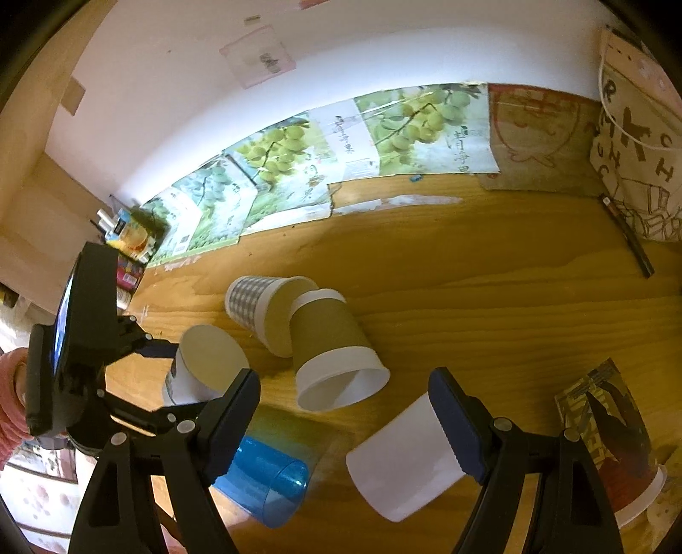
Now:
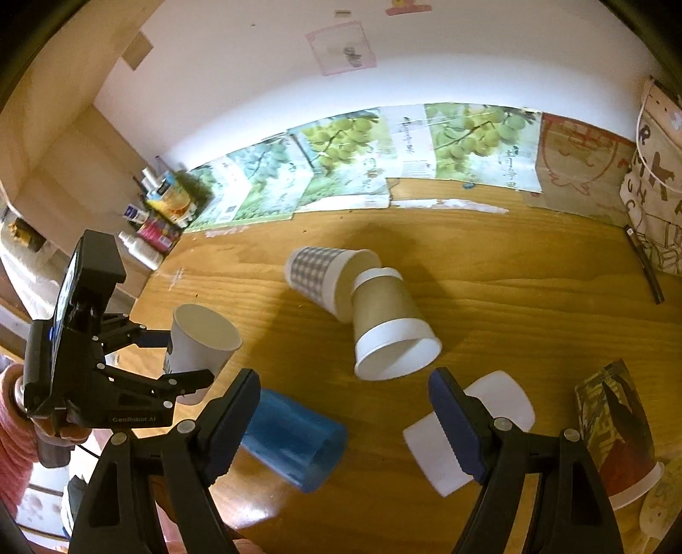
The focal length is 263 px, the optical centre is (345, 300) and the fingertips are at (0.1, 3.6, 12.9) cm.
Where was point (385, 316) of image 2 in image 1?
[322, 346]
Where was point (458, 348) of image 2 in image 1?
[414, 366]
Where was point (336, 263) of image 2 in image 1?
[265, 295]
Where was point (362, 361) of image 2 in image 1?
[301, 394]
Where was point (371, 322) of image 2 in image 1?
[308, 353]
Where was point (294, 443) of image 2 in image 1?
[254, 475]
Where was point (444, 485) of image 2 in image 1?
[399, 511]
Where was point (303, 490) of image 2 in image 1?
[267, 523]
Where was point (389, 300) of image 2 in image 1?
[326, 327]
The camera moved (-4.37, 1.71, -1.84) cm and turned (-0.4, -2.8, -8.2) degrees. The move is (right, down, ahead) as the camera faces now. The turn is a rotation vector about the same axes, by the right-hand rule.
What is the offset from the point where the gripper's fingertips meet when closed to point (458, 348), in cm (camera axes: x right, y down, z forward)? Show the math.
In image 1: (414, 366)
Lens distortion: too large to triangulate
Estimated depth: about 22.0 cm
Right of the camera: about 10.2 cm
Down from the camera: about 4.3 cm
Offset = (right, down, depth) - fingertips = (10.2, 4.3, 22.0) - (0.1, 3.6, 12.9) = (10.1, 0.7, 9.1) cm
Is that point where the fingertips would close? no
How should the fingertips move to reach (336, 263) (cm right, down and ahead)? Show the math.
In image 1: (265, 295)
Lens distortion: small
With the camera's turn undone = (265, 295) rotated by (0.4, 2.8, 8.2) degrees = (280, 283)
Shift in x = 280 - 336 = -56 px
Pixels from centre = 280 - 345 = -65 px
Depth = (focal length * move right - pixels from centre * move ahead) / shift = (263 * (-4.37) - (-65) * (-1.84)) / (-56) = (-1149.31 - 119.6) / (-56) = -1268.91 / (-56) = 22.7 cm
Right of the camera = (x - centre x) * depth / focal length = (336 - 345) * 22.7 / 263 = -0.8 cm
Down from the camera = (y - centre y) * depth / focal length = (263 - 300) * 22.7 / 263 = -3.2 cm
Offset = (right, down, depth) - fingertips = (-0.8, -3.2, 22.7) - (0.1, 3.6, 12.9) = (-0.9, -6.8, 9.8) cm
Is that point where the fingertips would close? no
